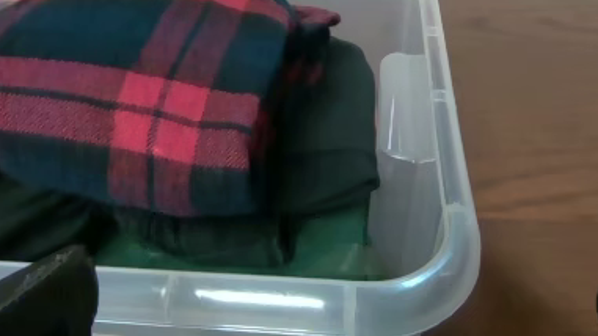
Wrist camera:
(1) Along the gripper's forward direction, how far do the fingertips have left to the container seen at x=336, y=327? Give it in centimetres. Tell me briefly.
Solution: 1.8 cm from the fingertips.
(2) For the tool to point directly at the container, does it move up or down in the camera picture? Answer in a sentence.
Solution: Move down in the image.
